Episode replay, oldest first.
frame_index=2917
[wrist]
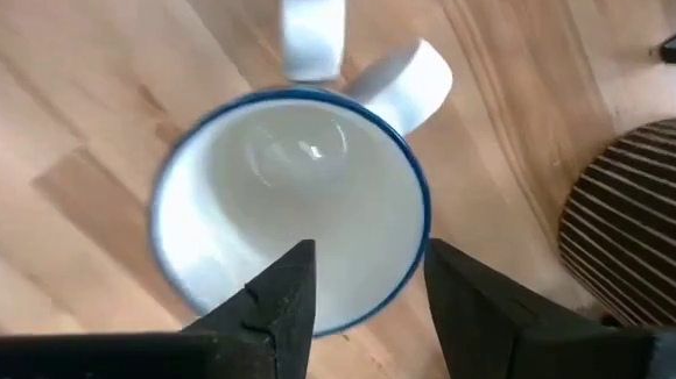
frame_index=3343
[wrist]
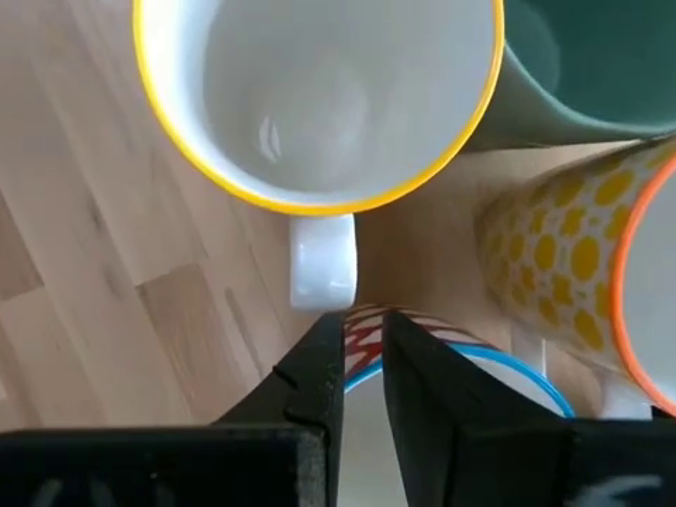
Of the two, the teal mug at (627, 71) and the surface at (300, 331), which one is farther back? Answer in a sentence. The surface at (300, 331) is more distant.
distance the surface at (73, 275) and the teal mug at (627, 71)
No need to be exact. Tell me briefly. About 27 centimetres apart.
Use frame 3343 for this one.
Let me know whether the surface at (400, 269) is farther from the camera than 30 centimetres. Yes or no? No.
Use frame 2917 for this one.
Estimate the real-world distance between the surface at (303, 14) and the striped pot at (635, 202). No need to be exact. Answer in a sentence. It's about 20 centimetres.
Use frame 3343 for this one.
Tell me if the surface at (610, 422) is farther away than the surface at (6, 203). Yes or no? No.
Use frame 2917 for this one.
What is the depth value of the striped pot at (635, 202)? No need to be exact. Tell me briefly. Somewhere near 19 centimetres.
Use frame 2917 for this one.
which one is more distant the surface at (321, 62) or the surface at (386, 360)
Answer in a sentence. The surface at (386, 360) is the farther one.
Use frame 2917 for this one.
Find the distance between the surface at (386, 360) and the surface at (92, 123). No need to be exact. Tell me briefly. About 24 centimetres, straight-line.
